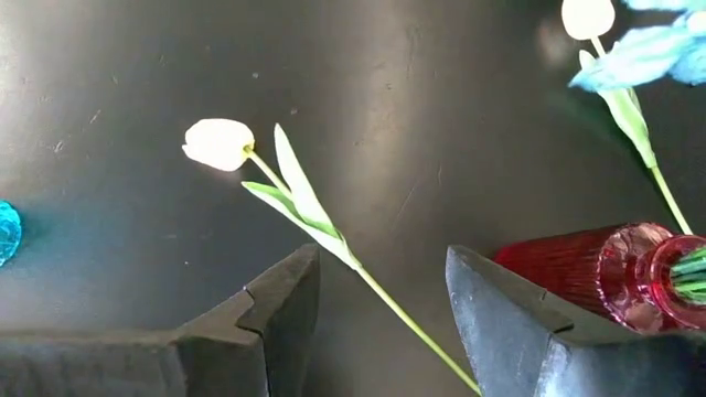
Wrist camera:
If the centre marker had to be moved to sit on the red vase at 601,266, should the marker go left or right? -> right
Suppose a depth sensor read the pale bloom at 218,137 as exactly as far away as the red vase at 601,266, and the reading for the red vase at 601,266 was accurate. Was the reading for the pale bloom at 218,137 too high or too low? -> too low
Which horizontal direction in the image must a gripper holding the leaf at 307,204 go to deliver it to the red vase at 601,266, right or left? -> right
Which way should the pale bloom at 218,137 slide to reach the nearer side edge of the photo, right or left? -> left
